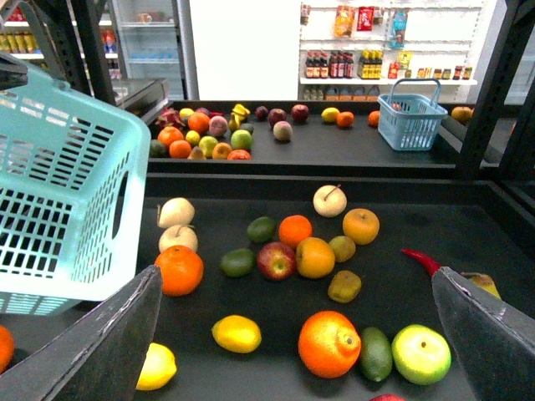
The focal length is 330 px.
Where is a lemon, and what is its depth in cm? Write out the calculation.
Position in the image: (236, 333)
Edge pixels: (212, 334), (261, 334)
Size in the image = 261 - 212 = 49 px
True size ≈ 8.4 cm
Distance = focal length * true size / size in the image = 330 * 8.4 / 49 = 56.6 cm
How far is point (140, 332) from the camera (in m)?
0.086
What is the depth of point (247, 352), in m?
0.559
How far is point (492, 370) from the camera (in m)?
0.078
